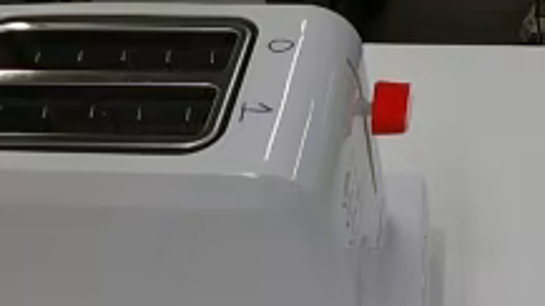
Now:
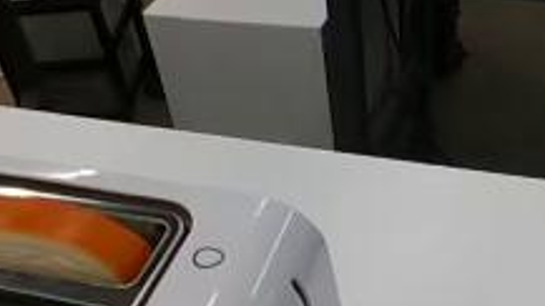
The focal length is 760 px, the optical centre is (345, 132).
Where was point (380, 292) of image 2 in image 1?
hidden
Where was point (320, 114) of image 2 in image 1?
hidden
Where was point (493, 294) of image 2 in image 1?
[470, 129]
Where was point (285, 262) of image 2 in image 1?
[338, 46]
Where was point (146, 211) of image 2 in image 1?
[217, 25]
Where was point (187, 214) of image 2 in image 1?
[250, 23]
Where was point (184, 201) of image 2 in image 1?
[247, 16]
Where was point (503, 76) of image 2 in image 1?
[425, 10]
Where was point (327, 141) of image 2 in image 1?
hidden
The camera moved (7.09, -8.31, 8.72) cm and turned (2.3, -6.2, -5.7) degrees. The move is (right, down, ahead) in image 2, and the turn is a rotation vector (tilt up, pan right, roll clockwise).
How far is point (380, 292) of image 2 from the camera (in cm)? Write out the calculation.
Same point in image 1: hidden, so can't triangulate
Depth ≈ 58.5 cm
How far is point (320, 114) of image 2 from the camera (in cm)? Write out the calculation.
Same point in image 1: hidden, so can't triangulate
Depth ≈ 162.5 cm
